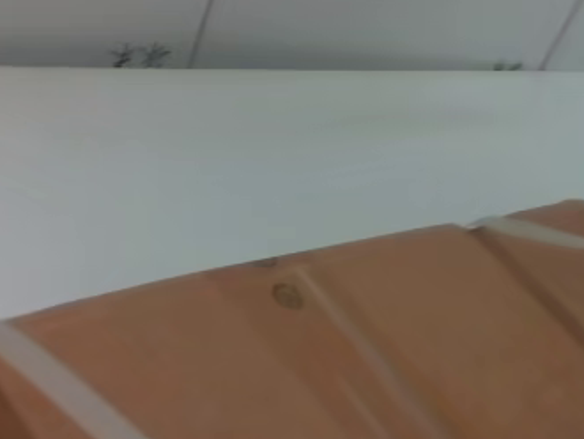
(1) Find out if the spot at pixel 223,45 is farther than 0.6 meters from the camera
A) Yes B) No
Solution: A)
